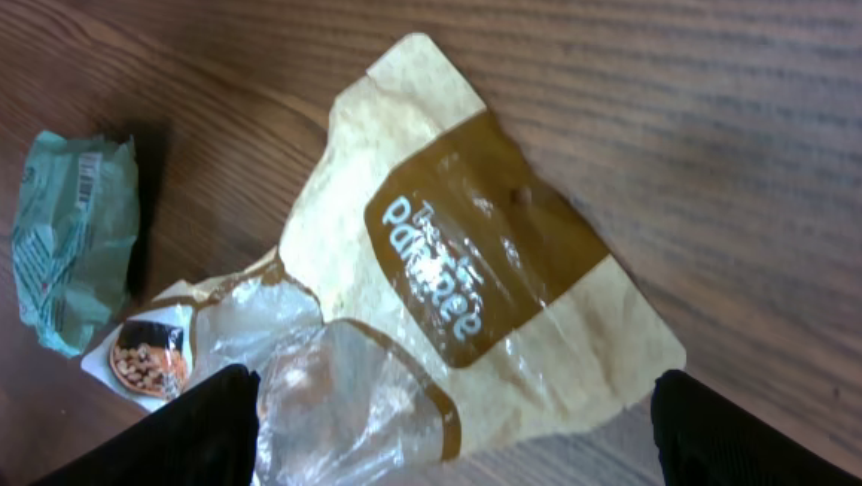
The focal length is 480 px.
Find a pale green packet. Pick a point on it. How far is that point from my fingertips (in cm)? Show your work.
Where the fingertips would meet: at (466, 393), depth ≈ 9.5 cm
Pale green packet: at (76, 216), depth ≈ 24.2 cm
Forward = object depth − fingertip depth = 24.2 − 9.5 = 14.7 cm
Right of the fingertips ≈ -19.8 cm
Down from the fingertips ≈ -3.4 cm
Distance = √(forward² + right² + down²) = √(14.7² + (-19.8)² + (-3.4)²) = 24.9 cm
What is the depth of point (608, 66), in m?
0.165
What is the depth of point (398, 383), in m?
0.171
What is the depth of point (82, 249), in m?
0.241
